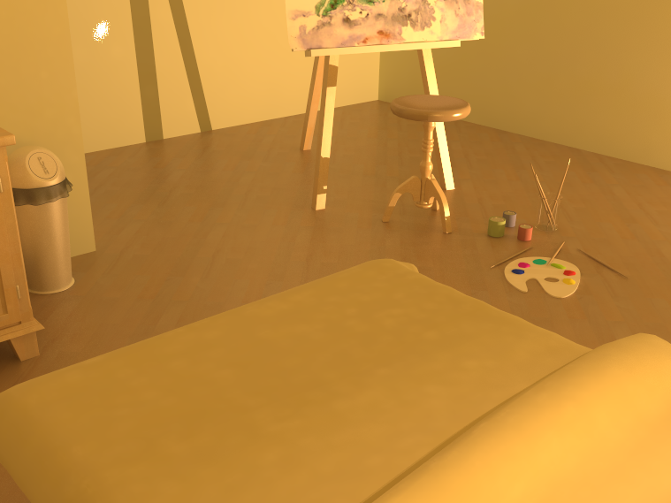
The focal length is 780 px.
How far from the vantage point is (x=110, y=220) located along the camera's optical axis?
3592mm

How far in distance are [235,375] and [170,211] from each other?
2235mm

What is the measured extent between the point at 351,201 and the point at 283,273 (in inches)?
35.7

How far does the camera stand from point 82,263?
10.3ft

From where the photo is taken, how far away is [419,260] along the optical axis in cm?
324

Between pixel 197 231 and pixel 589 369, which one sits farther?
pixel 197 231

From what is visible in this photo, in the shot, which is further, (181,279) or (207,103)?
(207,103)

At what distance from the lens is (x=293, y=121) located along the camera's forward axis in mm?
5389

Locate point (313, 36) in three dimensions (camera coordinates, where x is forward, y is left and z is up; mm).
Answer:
(3540, 100, 961)

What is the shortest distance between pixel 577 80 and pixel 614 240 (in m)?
1.61

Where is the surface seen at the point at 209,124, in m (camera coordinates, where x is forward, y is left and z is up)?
(5.11, 0.82, 0.83)

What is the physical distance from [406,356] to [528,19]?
12.3ft

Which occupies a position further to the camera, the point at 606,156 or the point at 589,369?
the point at 606,156

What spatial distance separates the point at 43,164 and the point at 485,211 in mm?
2040

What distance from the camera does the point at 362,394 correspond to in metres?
1.55

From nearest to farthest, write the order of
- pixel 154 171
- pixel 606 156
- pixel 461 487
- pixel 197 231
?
pixel 461 487
pixel 197 231
pixel 154 171
pixel 606 156

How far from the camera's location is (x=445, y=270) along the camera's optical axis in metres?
3.15

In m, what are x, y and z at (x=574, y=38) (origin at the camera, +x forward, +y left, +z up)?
(4.70, -1.41, 1.26)

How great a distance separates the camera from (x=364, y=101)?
5979 millimetres

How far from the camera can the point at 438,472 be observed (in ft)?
4.04

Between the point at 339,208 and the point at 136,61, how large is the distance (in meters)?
1.73

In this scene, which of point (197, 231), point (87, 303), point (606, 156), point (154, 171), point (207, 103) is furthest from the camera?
point (207, 103)

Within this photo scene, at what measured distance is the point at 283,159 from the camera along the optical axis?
14.9 ft
